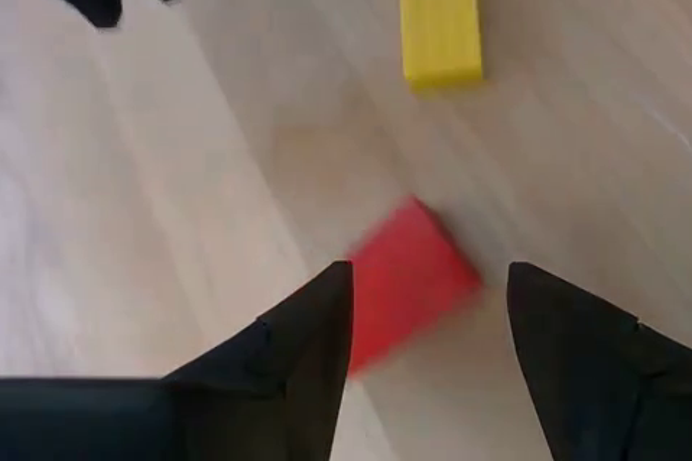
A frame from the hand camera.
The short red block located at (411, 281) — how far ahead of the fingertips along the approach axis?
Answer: 0.015 m
